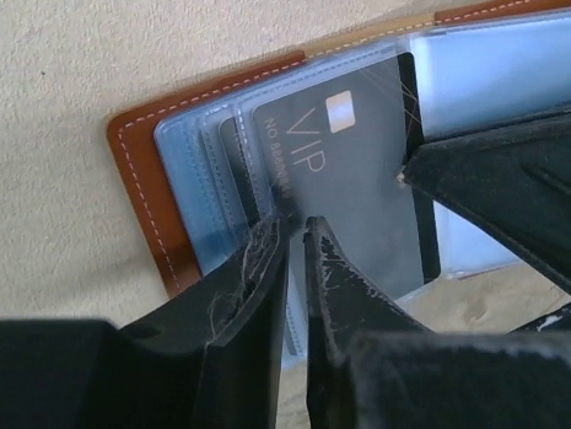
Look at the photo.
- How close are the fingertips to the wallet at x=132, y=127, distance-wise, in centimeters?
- The gap from the gripper tips to the wallet at x=132, y=127 is around 5.1 centimetres.
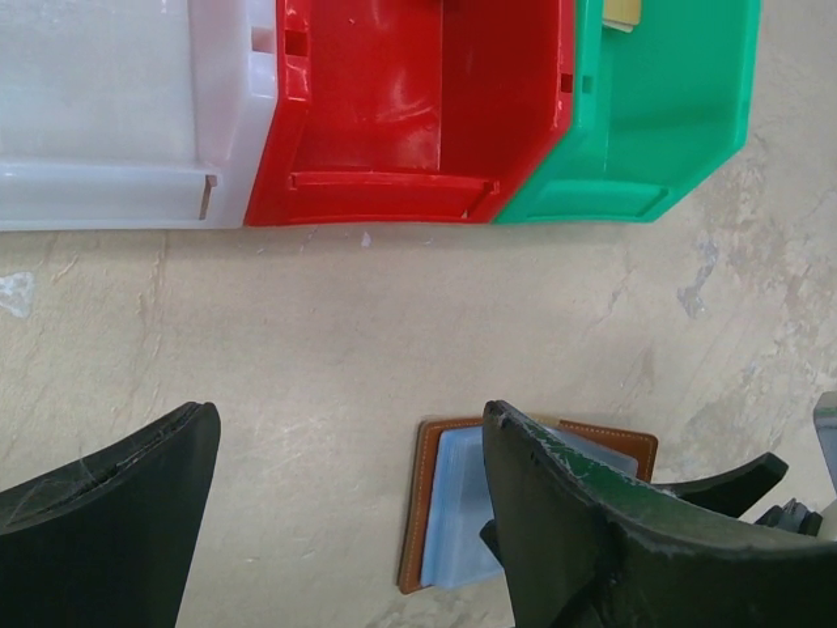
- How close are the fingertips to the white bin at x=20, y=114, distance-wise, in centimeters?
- The gap from the gripper tips to the white bin is around 16.8 centimetres.
